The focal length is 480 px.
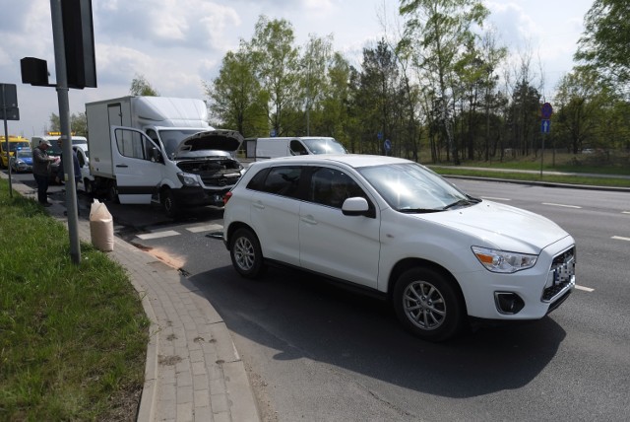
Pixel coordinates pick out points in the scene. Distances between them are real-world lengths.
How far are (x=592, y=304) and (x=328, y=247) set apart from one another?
9.94 ft

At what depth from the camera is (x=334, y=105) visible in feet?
150

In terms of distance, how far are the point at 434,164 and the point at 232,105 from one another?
1945 cm

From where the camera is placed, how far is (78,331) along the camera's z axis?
4211 mm

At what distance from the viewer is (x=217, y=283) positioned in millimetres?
6434

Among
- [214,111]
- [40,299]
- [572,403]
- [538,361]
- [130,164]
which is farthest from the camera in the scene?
[214,111]

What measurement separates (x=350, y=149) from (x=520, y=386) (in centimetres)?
4821

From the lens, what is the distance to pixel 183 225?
1073 cm

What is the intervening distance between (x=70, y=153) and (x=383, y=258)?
421cm

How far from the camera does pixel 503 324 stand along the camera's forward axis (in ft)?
13.2

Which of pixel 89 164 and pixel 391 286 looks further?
pixel 89 164

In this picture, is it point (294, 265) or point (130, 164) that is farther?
point (130, 164)

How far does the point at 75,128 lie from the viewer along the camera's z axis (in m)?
79.7

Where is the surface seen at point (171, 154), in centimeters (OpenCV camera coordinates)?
(-347, -137, 1155)

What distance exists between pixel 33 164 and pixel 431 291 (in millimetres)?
12704

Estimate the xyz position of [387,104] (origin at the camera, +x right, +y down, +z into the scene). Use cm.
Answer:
(598, -883, 3941)

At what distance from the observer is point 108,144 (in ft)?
43.2

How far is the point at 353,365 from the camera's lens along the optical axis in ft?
13.2

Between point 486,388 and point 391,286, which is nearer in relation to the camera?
point 486,388

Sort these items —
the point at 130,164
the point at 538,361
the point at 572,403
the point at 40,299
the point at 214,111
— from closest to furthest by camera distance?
1. the point at 572,403
2. the point at 538,361
3. the point at 40,299
4. the point at 130,164
5. the point at 214,111

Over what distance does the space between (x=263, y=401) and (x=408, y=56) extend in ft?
120

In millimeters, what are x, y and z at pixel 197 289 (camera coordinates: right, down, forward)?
(-1478, 983, 5992)

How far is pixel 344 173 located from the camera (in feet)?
17.3
